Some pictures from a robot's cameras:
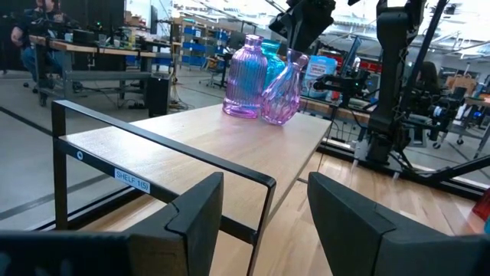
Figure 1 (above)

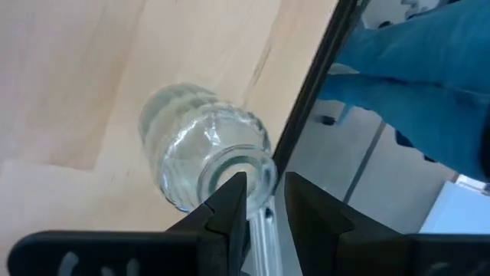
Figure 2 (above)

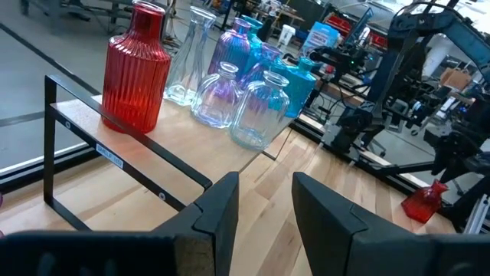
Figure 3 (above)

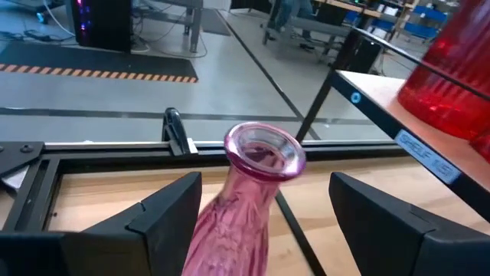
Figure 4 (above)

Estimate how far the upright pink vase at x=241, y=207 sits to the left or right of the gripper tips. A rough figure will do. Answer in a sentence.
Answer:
That's 12 millimetres left.
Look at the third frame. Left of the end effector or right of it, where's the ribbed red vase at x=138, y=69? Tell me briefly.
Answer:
Should be left.
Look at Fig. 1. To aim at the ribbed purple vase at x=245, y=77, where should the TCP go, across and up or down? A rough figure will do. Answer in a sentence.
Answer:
Go 13 millimetres left and 17 millimetres up.
